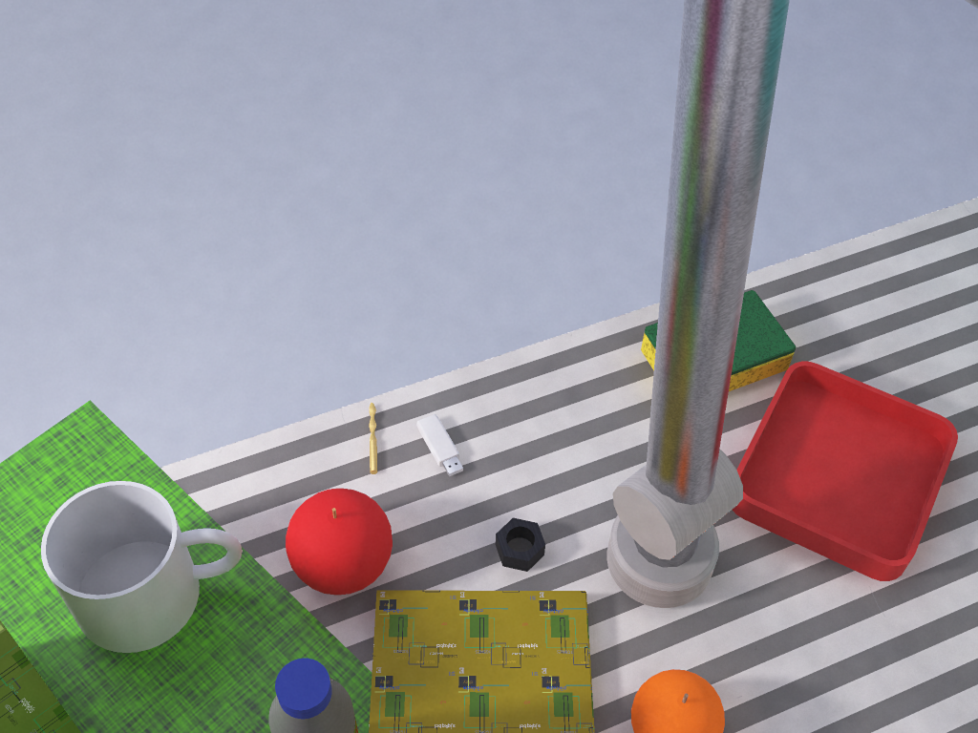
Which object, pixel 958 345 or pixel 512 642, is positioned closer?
pixel 512 642

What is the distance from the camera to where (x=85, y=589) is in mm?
856

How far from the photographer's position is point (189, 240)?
91.22 inches

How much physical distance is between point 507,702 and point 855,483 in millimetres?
323

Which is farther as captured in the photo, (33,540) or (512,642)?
(33,540)

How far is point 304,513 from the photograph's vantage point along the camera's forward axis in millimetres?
829

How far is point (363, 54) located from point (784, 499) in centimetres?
197.9

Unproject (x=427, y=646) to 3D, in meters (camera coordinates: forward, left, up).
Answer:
(0.826, 0.042, -0.193)

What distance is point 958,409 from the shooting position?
968 millimetres

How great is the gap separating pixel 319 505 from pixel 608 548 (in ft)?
0.689

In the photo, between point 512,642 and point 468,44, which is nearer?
point 512,642

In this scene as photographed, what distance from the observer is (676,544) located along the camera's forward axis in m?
0.774

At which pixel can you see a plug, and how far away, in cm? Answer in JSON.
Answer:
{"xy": [440, 444], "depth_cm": 92.9}

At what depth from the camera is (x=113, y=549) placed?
875 millimetres

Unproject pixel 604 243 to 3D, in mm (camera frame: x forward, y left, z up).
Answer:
(2332, -223, 238)

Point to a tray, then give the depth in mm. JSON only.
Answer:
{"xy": [845, 470], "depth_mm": 929}

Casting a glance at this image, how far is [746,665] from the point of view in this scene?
2.741 feet

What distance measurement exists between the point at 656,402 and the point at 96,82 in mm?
2184

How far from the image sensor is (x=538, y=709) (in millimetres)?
800
